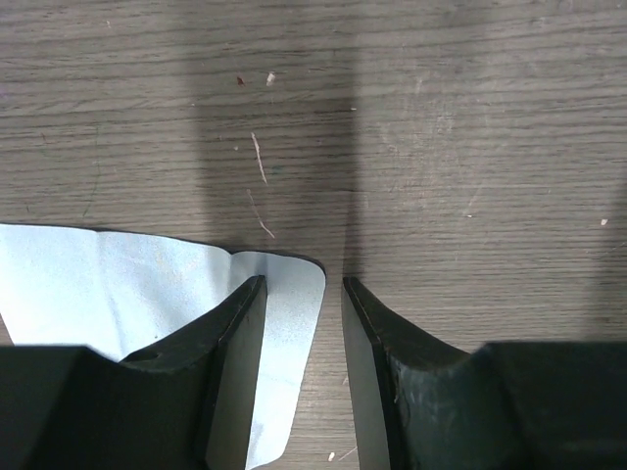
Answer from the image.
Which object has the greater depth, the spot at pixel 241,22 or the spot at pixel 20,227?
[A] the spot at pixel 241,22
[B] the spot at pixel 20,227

B

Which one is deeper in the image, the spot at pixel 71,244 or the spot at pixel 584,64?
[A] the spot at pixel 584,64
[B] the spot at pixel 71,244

B

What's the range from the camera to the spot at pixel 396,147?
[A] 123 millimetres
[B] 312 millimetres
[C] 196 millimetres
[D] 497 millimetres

A

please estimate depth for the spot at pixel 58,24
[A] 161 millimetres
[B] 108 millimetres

B

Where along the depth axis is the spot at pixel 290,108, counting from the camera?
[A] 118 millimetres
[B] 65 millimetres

A

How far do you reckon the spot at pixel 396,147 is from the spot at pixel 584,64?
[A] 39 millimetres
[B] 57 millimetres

B

